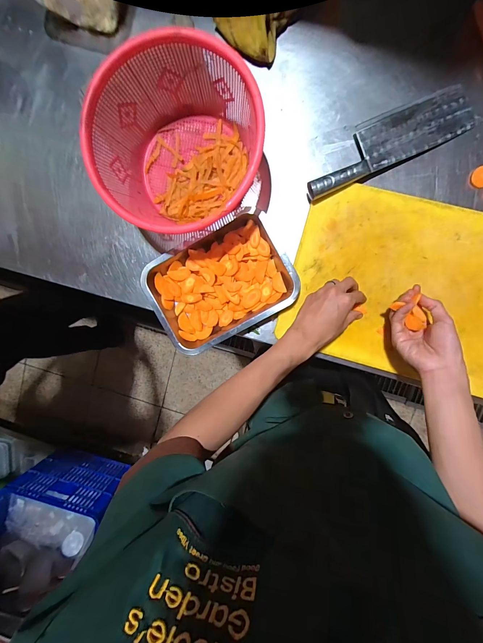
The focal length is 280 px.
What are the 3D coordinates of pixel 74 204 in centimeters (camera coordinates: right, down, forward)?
(-33.0, -23.1, 54.5)

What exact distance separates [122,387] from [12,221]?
1183mm

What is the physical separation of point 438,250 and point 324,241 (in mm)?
189

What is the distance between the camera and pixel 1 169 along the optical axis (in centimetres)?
56.0

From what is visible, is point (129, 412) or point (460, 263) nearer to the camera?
point (460, 263)

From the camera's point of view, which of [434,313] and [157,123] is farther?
[157,123]

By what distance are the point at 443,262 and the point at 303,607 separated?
51.2 cm

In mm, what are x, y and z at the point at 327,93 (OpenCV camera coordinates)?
(148, -392, 475)

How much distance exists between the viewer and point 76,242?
1.809ft

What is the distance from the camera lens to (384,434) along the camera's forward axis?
0.32 m

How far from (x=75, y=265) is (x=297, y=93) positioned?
1.714 feet

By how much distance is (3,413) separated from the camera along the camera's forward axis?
62.87 inches

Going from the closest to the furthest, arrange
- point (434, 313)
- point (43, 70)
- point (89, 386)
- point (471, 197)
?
point (434, 313)
point (471, 197)
point (43, 70)
point (89, 386)

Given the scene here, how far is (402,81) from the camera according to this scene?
46.3 centimetres

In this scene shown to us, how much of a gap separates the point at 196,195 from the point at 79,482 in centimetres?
128.2

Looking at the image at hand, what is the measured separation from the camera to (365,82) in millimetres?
463

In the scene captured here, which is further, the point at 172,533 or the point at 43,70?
the point at 43,70

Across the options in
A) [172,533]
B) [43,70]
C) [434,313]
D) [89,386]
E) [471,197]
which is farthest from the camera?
[89,386]

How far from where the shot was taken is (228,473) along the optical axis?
0.821 feet

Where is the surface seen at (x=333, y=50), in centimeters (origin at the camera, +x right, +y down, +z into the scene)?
(15.8, -46.6, 47.3)

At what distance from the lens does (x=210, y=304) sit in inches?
20.44

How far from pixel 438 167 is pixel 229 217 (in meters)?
0.36

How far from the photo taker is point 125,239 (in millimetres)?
541
